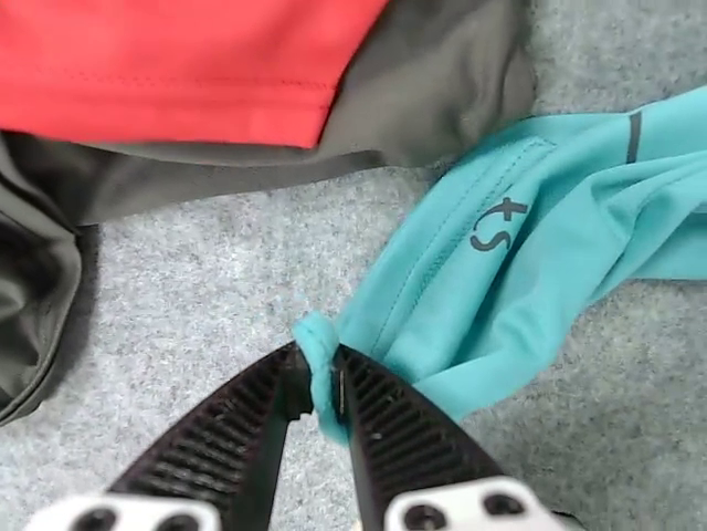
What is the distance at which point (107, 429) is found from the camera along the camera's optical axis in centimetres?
20.9

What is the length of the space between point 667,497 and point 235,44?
21.9 cm

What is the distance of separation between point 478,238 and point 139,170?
115mm

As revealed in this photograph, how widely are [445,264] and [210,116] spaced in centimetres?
7.8

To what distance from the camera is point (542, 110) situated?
16.6 centimetres

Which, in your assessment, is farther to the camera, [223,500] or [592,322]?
[592,322]

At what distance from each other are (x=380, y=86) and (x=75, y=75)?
0.078 metres

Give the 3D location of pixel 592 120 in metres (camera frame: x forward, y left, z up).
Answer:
(0.161, -0.080, 0.044)

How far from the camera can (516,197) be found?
0.147m

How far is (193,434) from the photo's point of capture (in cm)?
9.3

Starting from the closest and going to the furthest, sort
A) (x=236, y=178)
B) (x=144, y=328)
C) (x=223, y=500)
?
(x=223, y=500), (x=236, y=178), (x=144, y=328)

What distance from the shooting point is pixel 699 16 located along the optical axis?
0.156 meters

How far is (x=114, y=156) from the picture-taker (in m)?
0.170

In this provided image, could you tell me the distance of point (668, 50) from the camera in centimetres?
15.9

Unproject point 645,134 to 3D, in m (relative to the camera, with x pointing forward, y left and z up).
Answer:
(0.142, -0.085, 0.035)

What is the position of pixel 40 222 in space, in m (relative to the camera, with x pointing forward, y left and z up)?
(0.169, 0.101, 0.012)

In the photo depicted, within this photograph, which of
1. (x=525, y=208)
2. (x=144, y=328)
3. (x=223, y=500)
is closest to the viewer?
(x=223, y=500)

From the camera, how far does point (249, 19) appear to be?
0.119 meters

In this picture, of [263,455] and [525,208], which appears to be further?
[525,208]

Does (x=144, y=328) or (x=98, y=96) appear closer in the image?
(x=98, y=96)

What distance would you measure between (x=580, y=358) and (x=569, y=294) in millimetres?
61

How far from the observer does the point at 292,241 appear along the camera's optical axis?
0.185 metres

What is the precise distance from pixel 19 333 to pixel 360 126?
0.503 feet
